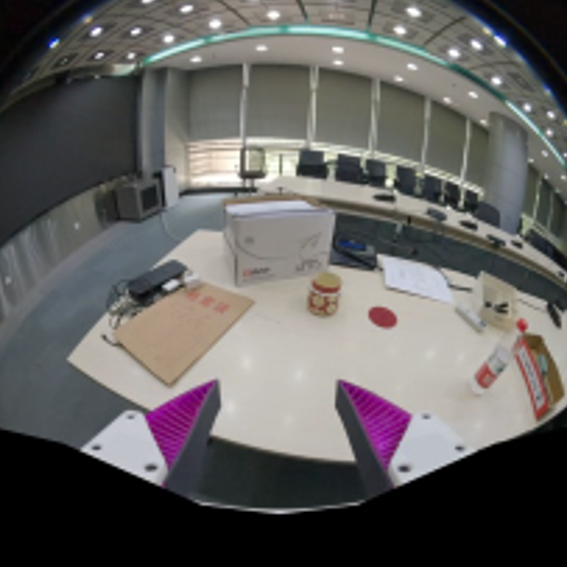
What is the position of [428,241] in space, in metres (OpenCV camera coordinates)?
(1.562, -0.463, 2.266)

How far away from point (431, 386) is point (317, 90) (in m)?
5.428

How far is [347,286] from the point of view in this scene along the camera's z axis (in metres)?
0.781

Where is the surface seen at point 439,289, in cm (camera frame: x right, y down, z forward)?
(60.2, 1.6, 79.9)

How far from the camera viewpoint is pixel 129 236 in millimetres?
2888

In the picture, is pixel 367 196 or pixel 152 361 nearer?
pixel 152 361

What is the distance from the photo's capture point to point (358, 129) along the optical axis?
4.270 metres

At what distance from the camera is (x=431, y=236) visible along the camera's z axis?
90.61 inches

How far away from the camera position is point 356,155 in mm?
4603

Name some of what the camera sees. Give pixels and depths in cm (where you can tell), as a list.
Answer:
- white box (277, 241): 69.7 cm
- brown board (182, 328): 56.8 cm
- bottle (495, 356)
- small jar (325, 291): 60.9 cm
- pale table (275, 358): 52.1 cm

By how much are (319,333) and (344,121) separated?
5.190 meters

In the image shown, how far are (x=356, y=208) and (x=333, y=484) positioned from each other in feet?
6.243

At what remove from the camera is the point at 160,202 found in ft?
11.687

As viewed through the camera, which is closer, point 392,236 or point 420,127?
point 392,236

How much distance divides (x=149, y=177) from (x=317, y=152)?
3.196 m

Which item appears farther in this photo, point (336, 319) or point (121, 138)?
point (121, 138)

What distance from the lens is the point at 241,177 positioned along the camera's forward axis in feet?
13.848

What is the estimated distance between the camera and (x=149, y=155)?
135.68 inches
